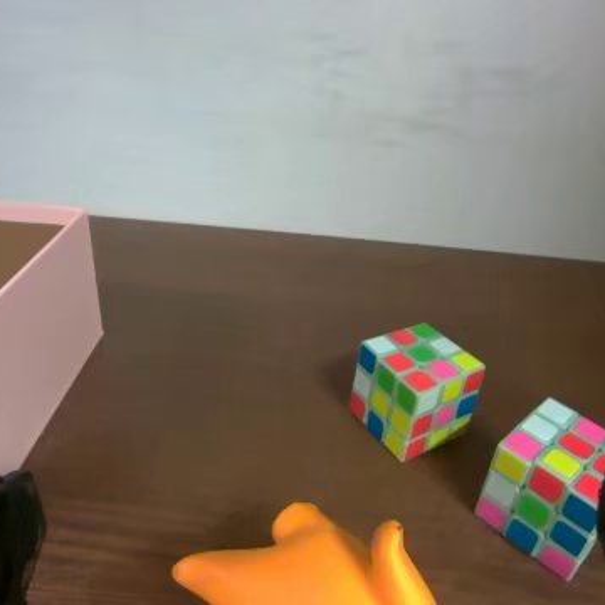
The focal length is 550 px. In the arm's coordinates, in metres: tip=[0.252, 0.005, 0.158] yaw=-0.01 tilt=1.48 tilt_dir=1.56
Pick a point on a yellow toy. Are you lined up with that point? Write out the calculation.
Yellow toy: at (311, 575)
Spot straight below the gripper: below the picture
Gap right in the picture: about 0.010 m
Gap up in the picture: about 0.057 m
Picture right, in the arm's axes = (cos(yaw), sin(yaw)) = (cos(-0.01), sin(-0.01)) = (1.000, -0.010)
Picture up, in the arm's axes = (-sin(yaw), cos(yaw)) = (0.010, 1.000)
Move = gap right * picture right + gap up * picture up = 0.010 * (1.000, -0.010) + 0.057 * (0.010, 1.000) = (0.011, 0.057) m
Target = tip + move = (0.252, 0.005) + (0.011, 0.057) = (0.263, 0.062) m
Length of the move = sqrt(0.011^2 + 0.057^2) = 0.058 m
Lined up (within 0.02 m)? 0.058 >= 0.02, so no
